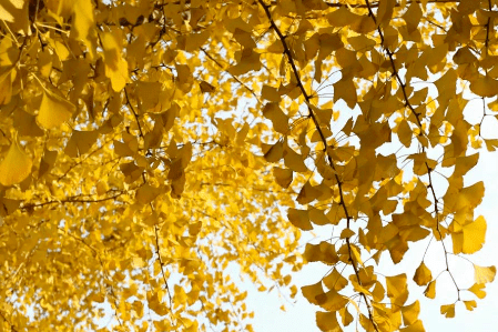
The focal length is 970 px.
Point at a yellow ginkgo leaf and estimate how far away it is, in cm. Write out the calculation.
Position in the image: (53, 111)
Opposite edges: (38, 123), (67, 100)
Apparent size = √((67 - 38)² + (123 - 100)²) = 37 px
Physical size ≈ 5.7 cm
Depth = focal length × physical size / apparent size = 970 × 5.7 / 37 = 149.4 cm
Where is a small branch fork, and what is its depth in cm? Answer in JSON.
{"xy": [324, 147], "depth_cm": 193.8}
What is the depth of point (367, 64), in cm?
180.7
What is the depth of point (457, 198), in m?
1.759
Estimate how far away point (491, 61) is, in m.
1.805
